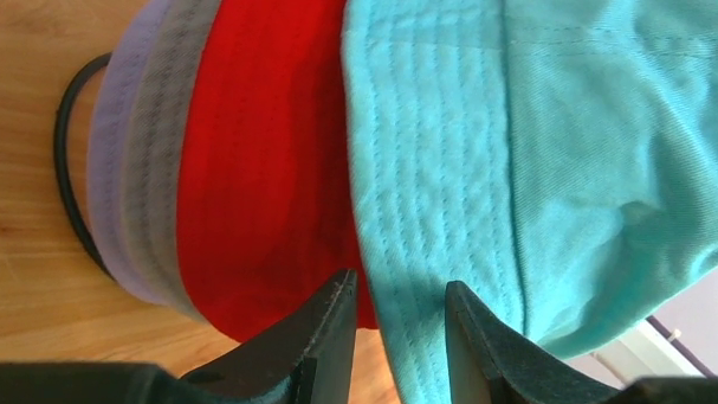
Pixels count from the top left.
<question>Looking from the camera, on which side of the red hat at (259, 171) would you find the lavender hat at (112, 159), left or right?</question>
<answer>Left.</answer>
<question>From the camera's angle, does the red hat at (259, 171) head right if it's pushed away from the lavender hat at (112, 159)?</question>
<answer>Yes.</answer>
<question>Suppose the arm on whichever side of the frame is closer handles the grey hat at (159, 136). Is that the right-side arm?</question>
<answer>No.</answer>
